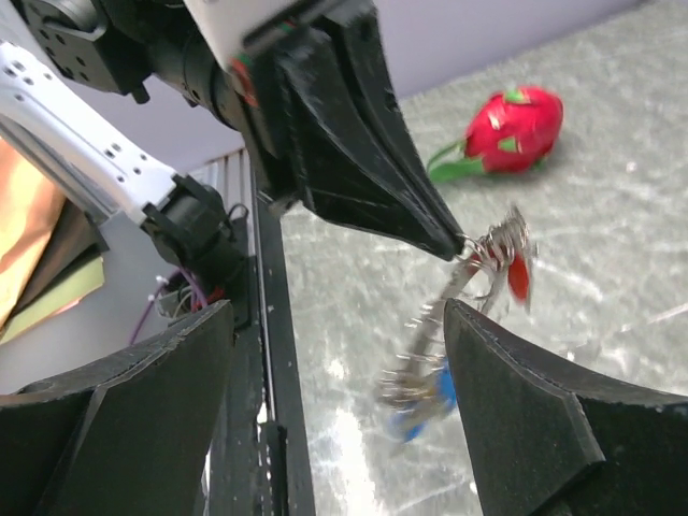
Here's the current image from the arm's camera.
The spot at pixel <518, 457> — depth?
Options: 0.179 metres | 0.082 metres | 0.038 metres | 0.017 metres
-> 0.082 metres
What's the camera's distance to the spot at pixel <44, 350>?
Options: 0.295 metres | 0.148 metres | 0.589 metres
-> 0.589 metres
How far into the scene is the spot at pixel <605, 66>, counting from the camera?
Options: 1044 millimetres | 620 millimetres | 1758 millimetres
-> 620 millimetres
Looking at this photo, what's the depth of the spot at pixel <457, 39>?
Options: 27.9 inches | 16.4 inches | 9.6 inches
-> 27.9 inches
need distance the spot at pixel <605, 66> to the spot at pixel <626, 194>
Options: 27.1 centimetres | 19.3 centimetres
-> 27.1 centimetres
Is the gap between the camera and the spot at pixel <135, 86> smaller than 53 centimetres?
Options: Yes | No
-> Yes
